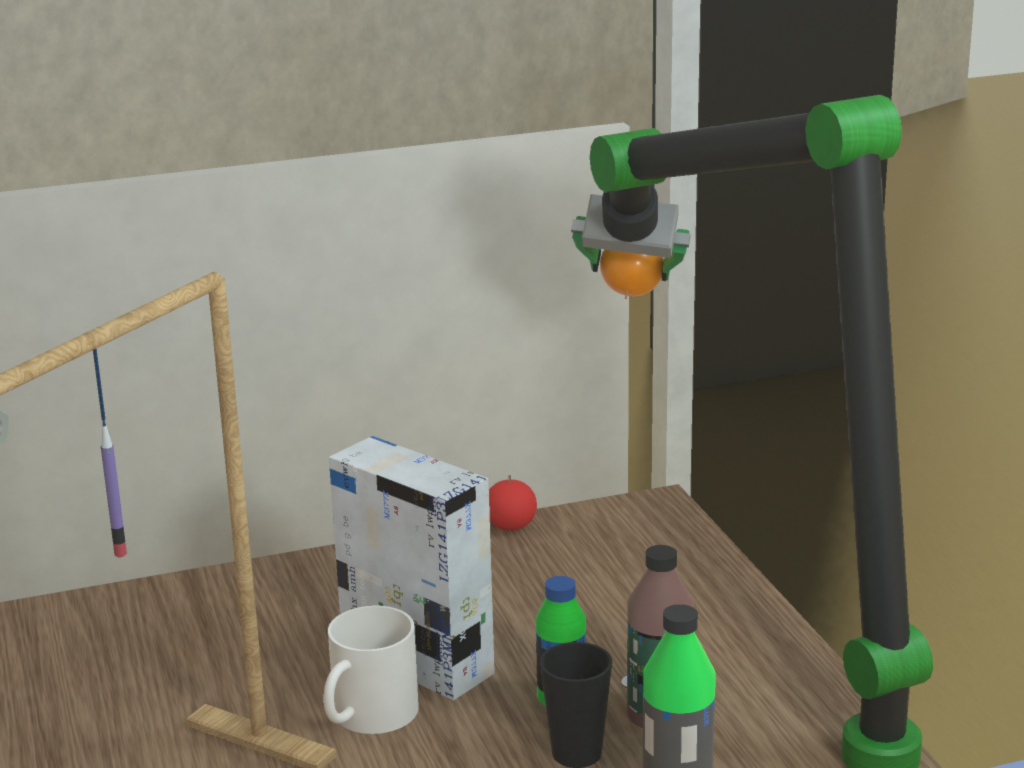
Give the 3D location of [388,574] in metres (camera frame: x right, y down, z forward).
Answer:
(-0.124, 0.192, 1.773)

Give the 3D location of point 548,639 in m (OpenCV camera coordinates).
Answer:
(0.036, 0.250, 1.724)

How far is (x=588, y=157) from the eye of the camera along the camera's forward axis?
2209mm

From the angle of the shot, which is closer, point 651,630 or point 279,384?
point 651,630

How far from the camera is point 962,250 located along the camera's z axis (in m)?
5.14

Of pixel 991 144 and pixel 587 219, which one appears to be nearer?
pixel 587 219

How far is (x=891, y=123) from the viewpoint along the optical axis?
149.3cm

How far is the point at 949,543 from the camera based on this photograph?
354.4 centimetres

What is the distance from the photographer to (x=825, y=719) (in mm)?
1726

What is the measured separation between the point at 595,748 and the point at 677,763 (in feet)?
0.42

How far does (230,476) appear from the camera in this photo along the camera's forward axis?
62.53 inches

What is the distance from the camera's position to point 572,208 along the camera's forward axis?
222.9 centimetres

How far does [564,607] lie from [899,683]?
1.074 feet

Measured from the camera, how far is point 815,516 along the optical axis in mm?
3662

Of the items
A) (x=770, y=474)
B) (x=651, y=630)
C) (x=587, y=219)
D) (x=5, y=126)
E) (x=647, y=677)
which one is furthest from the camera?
(x=5, y=126)

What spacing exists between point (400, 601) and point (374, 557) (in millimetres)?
51

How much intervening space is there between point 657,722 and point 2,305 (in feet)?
3.15
